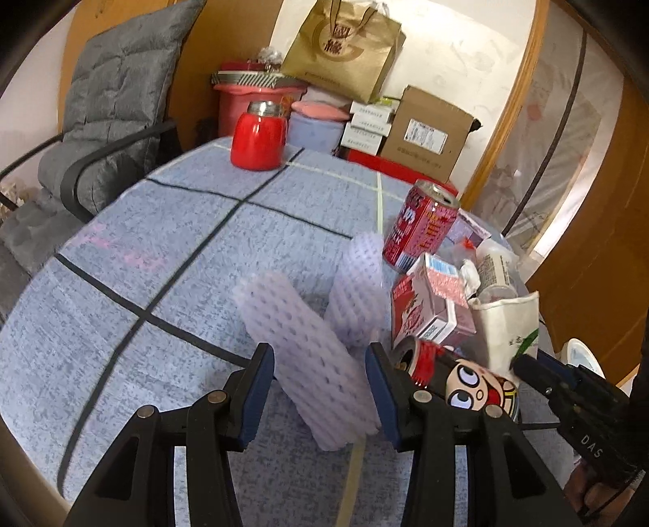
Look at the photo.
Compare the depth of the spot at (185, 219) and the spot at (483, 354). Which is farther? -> The spot at (185, 219)
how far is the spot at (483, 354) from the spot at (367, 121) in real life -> About 28.4 inches
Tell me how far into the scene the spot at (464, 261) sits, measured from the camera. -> About 8.4 inches
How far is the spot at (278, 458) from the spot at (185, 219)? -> About 8.6 inches
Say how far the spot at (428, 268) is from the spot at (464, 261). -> About 2.9 inches
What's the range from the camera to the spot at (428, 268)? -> About 6.7 inches
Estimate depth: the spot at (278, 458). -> About 4.1 inches
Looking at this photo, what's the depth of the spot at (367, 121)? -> About 24.7 inches
